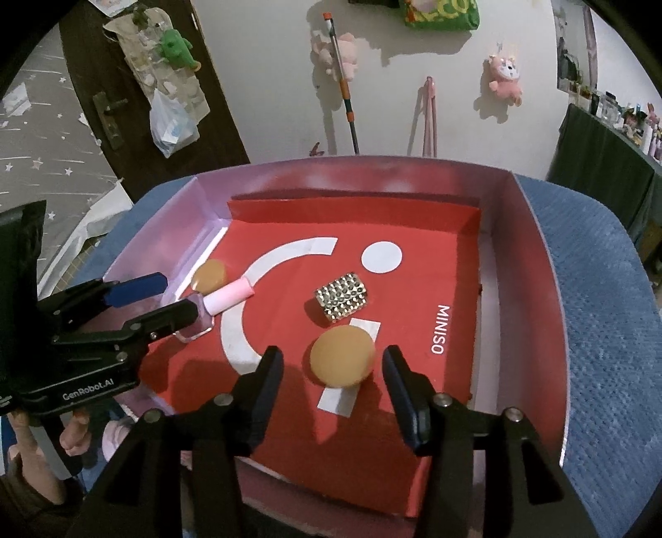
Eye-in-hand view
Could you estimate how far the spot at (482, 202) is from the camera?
~16.5 centimetres
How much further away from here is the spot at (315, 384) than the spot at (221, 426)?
~8.6 centimetres
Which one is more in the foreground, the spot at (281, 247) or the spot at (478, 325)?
the spot at (478, 325)
